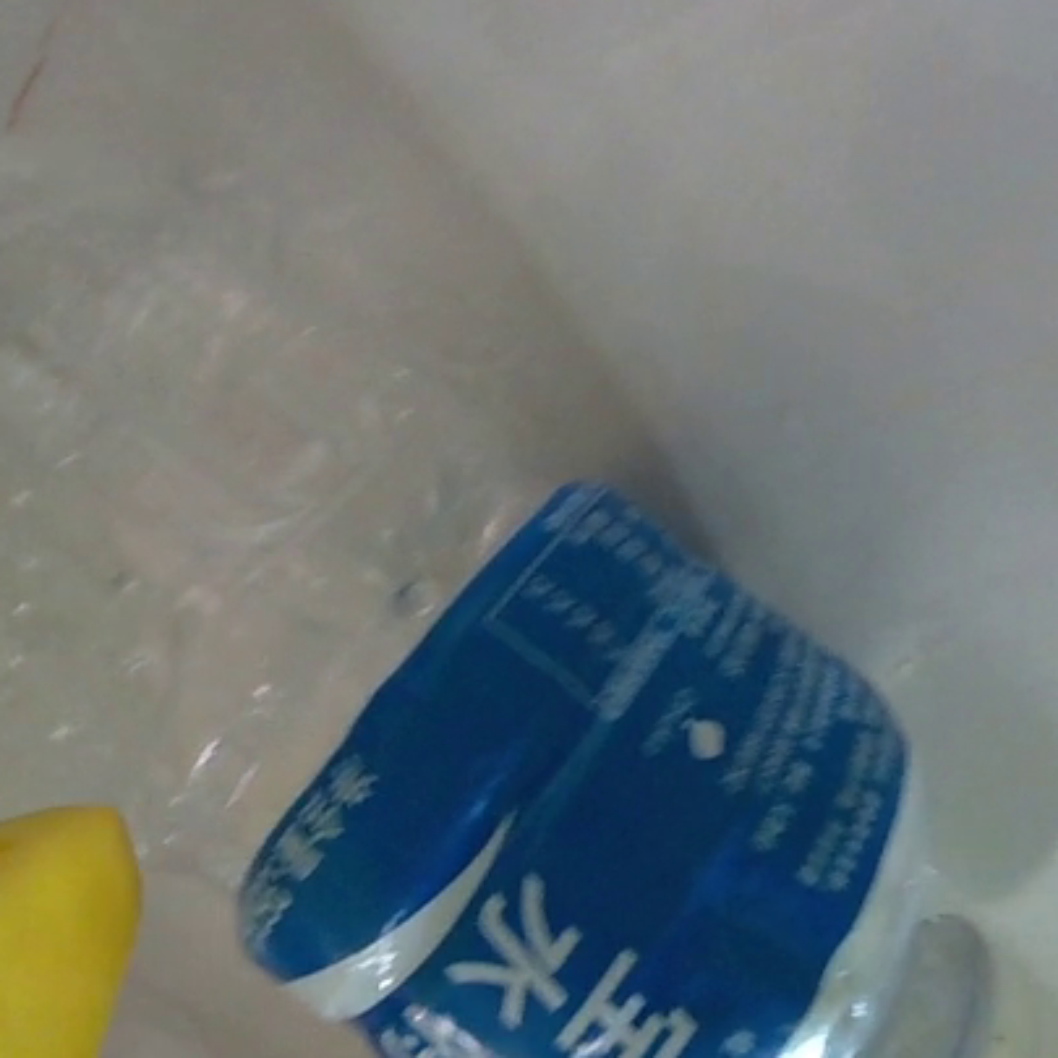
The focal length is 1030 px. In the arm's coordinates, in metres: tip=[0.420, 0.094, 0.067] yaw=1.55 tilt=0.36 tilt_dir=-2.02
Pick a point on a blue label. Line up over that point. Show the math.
Blue label: at (599, 837)
Where the gripper would land: (608, 860)
Error right in the image ~ 0.002 m
Error up in the image ~ 0.008 m
Image right, in the arm's axes = (cos(yaw), sin(yaw)) = (cos(1.55), sin(1.55)) = (0.021, 1.000)
Image up, in the arm's axes = (-sin(yaw), cos(yaw)) = (-1.000, 0.021)
Move = error right * image right + error up * image up = 0.002 * (0.021, 1.000) + 0.008 * (-1.000, 0.021) = (-0.008, 0.002) m
Goal = tip + move = (0.420, 0.094) + (-0.008, 0.002) = (0.412, 0.096) m
Distance to move = sqrt((-0.008)**2 + 0.002**2) = 0.008 m
Lined up before moving (within 0.02 m)? 0.008 < 0.02, so yes
